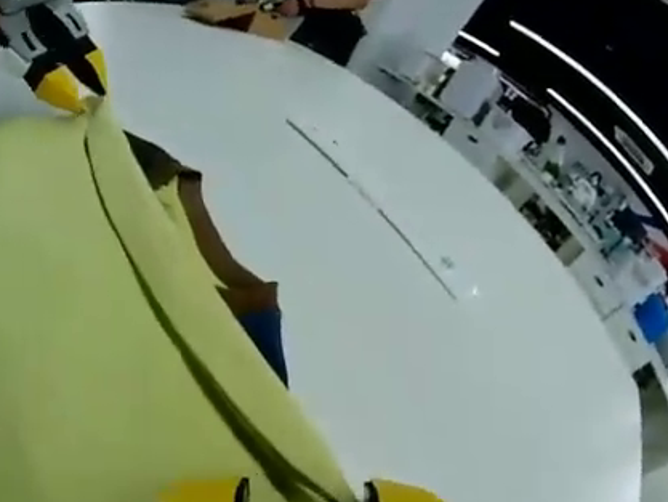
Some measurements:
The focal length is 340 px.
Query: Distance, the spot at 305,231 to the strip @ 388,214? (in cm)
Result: About 12.1 centimetres
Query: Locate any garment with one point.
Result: 12,358
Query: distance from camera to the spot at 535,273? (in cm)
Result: About 49.5 centimetres
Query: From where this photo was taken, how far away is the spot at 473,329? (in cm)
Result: About 27.1 centimetres
